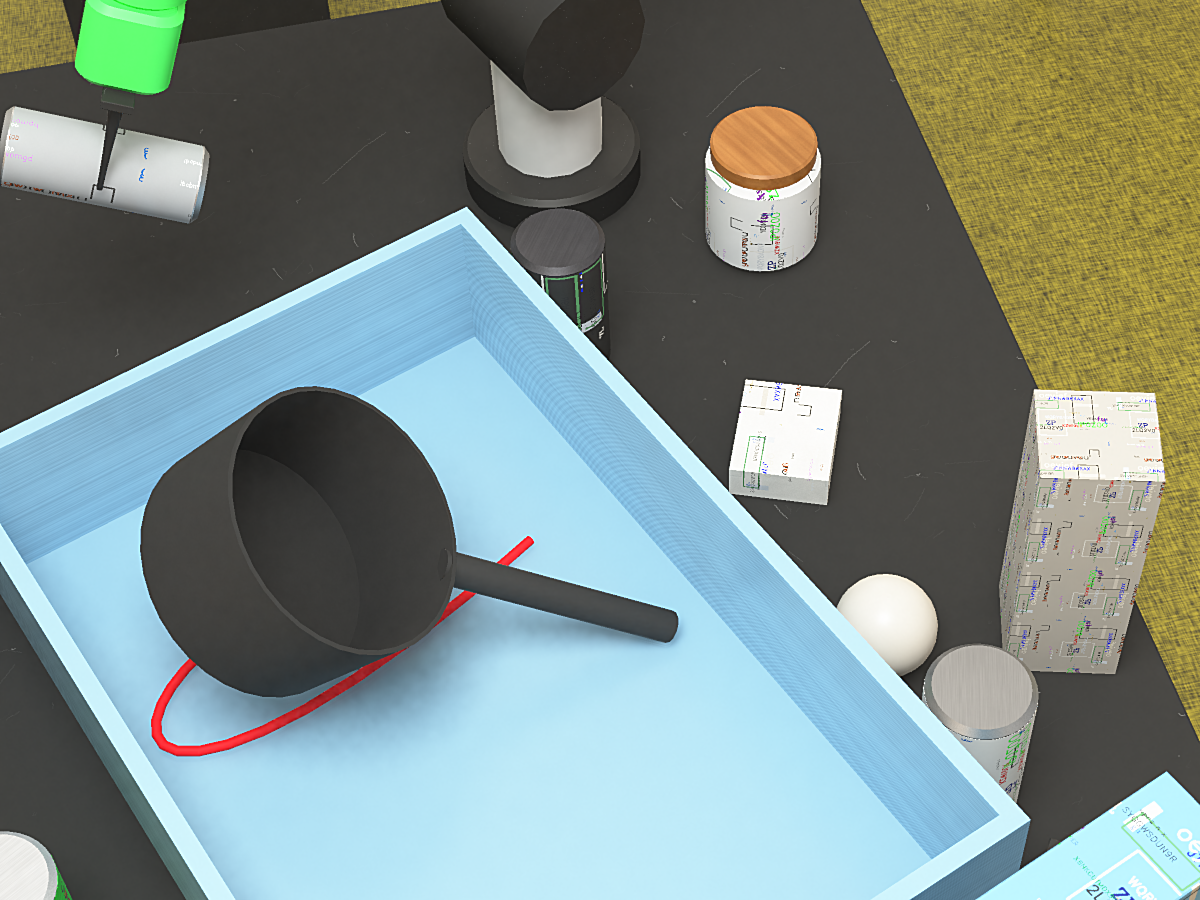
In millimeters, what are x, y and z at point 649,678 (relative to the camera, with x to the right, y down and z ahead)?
(32, 149, 1409)

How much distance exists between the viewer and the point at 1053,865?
982 mm

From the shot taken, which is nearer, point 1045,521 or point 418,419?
point 1045,521

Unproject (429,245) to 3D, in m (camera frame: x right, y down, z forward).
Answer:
(-0.119, -0.143, 1.513)

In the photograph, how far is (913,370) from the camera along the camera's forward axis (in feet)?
5.162

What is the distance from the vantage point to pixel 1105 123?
2.787 metres

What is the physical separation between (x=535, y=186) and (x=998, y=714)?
0.615m

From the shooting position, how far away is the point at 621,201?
1.682 meters

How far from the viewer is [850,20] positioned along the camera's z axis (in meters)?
1.825

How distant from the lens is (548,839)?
4.385ft

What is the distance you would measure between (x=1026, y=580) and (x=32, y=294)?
795 millimetres

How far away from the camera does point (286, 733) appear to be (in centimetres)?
139.3

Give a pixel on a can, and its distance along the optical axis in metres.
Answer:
(76, 164), 1.416 metres

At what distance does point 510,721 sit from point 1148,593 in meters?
1.128

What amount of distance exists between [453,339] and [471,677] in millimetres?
294

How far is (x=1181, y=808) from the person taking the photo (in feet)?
3.273

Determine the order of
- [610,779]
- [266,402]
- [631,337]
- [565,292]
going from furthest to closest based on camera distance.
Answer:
[631,337] → [565,292] → [610,779] → [266,402]

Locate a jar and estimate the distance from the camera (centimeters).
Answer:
(762, 188), 157.3 centimeters

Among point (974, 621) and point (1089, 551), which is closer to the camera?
point (1089, 551)
